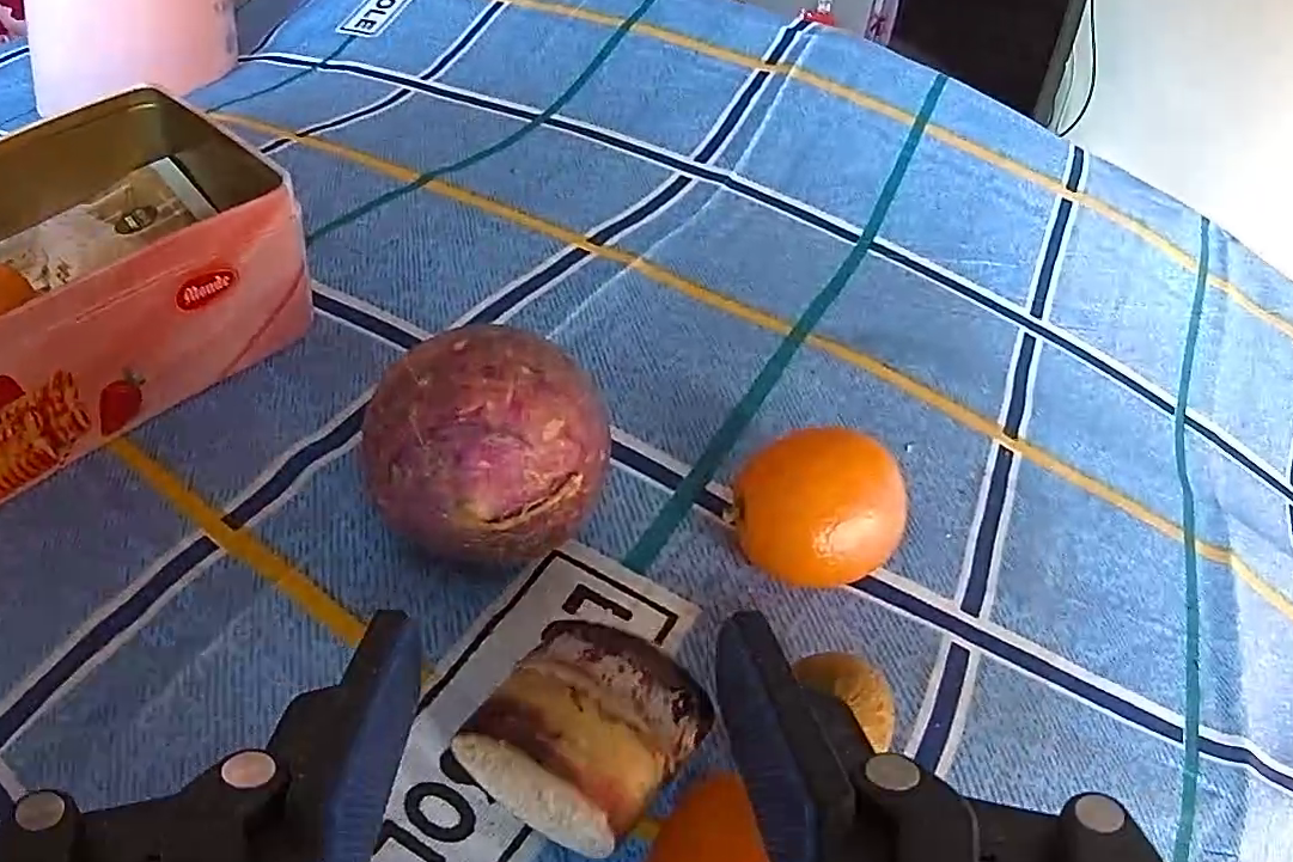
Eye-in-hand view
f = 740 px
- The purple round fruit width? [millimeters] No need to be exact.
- 48 mm
